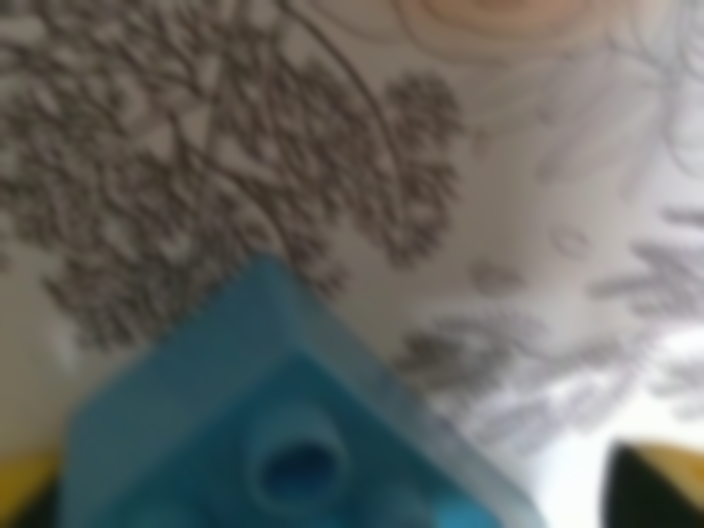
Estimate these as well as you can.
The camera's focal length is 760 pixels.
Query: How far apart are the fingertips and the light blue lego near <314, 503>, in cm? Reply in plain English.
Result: Something like 2.2 centimeters.
